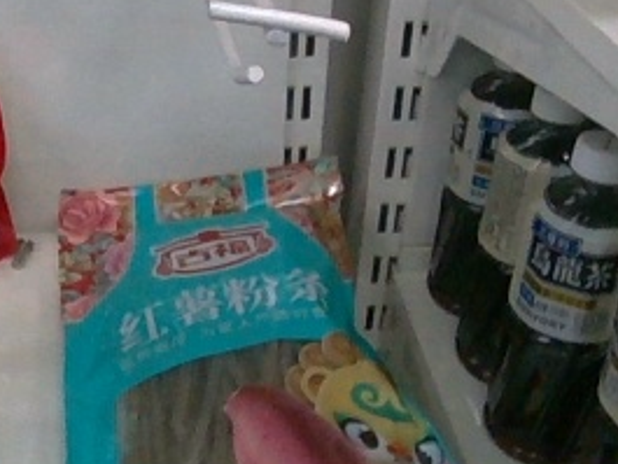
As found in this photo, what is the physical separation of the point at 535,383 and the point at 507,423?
0.140 feet

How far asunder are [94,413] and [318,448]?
0.127 meters

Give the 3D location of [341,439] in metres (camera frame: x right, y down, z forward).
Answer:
(0.014, 0.101, 0.476)

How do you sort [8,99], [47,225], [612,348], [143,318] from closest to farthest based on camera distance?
[612,348] → [143,318] → [8,99] → [47,225]

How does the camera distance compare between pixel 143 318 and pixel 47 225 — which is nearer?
pixel 143 318

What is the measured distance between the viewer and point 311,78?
66.7 centimetres

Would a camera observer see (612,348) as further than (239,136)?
No

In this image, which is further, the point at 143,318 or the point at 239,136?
the point at 239,136

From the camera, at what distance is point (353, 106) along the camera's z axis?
710 millimetres

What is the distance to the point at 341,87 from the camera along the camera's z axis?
0.698 metres

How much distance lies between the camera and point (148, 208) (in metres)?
0.655

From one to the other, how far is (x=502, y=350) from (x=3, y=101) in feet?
1.182

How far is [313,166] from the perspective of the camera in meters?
0.686

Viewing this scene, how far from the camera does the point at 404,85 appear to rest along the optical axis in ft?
2.225

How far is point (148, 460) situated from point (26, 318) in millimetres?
171

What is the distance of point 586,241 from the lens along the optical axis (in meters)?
0.516

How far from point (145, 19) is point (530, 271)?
0.934 feet

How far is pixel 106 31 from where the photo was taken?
60.0 centimetres

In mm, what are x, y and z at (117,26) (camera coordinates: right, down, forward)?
(-126, -135, 600)

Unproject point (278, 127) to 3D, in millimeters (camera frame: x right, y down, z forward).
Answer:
(-23, -76, 680)

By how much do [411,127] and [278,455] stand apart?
1.033 ft

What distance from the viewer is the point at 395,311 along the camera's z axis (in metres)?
0.757

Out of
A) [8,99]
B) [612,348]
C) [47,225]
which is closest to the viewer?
[612,348]
